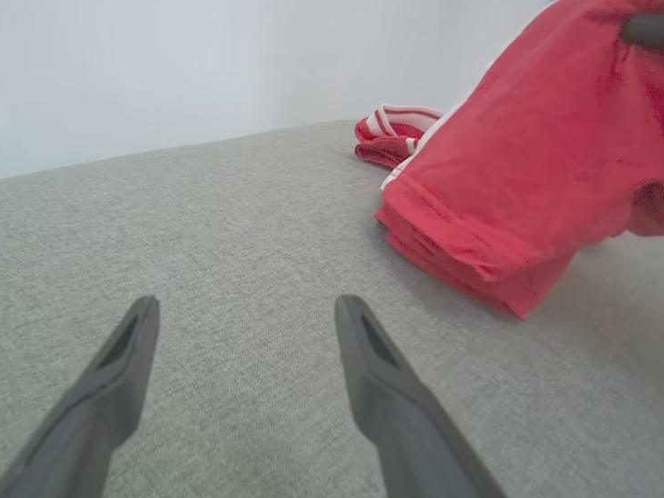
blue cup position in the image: Blue cup not visible
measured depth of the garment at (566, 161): 219 mm
